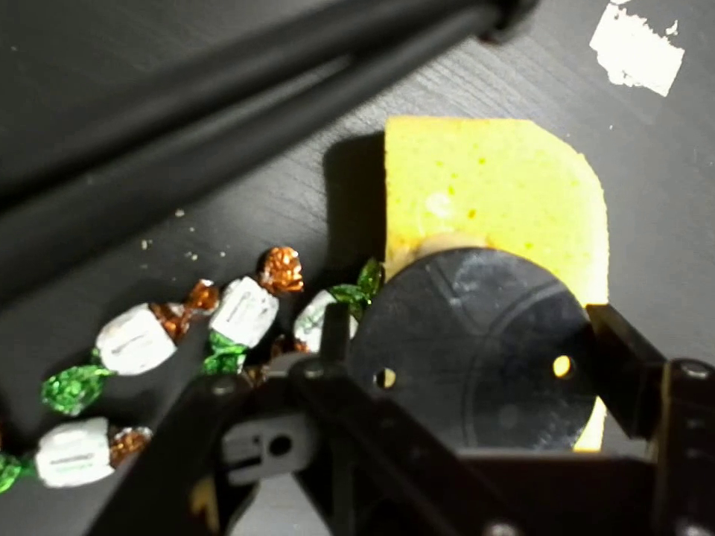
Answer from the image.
Please give distance of the spot at pixel column 443, row 415 from the sweets at column 135, row 339. Answer in centimeters. No need to be exact.
Approx. 11 cm.
Please give distance of the spot at pixel column 198, row 286 from the spot at pixel column 649, row 336. Answer in centimeters. No need to be exact.
Approx. 21 cm.
Please give distance of the spot at pixel column 207, row 243 from the spot at pixel column 36, row 431. Answer in centimeters. No need to be exact.
Approx. 9 cm.
Please give distance of the spot at pixel column 263, row 231 from the spot at pixel column 710, row 51. Answer in centimeters. No need to be exact.
Approx. 23 cm.
Figure out whether the spot at pixel column 36, row 431 or the spot at pixel column 710, row 51 is nearer the camera.
The spot at pixel column 36, row 431.
From the camera's point of view, which is nearer: the spot at pixel column 443, row 415 or the sweets at column 135, row 339?
The spot at pixel column 443, row 415.
